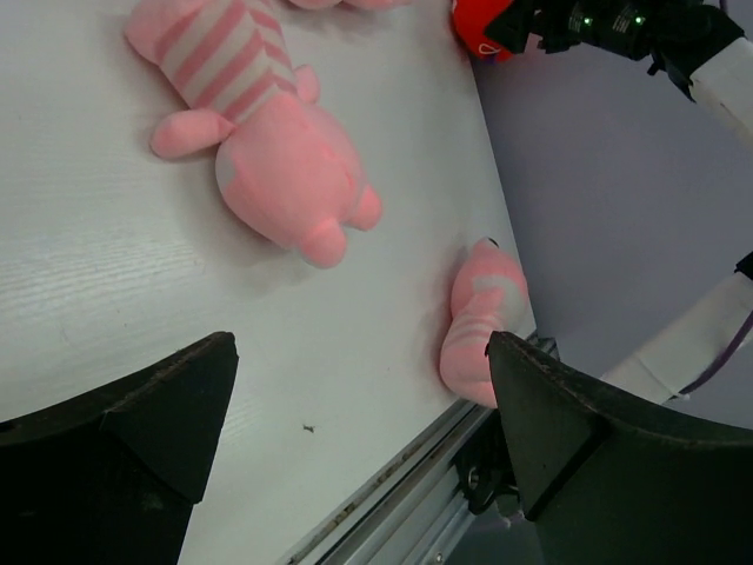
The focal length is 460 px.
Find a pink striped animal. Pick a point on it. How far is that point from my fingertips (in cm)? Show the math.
Where the fingertips would meet: pixel (361, 339), depth ~ 14.9 cm
Pink striped animal: pixel (490, 288), depth ~ 49.7 cm
Ahead = object depth - fingertip depth = 49.7 - 14.9 = 34.8 cm
Right of the fingertips ~ 12.5 cm
Down from the fingertips ~ -1.6 cm
Straight-line distance = sqrt(ahead**2 + right**2 + down**2) = sqrt(34.8**2 + 12.5**2 + (-1.6)**2) = 37.0 cm
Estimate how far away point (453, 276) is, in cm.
58.2
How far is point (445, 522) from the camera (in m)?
0.479
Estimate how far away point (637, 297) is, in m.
0.738
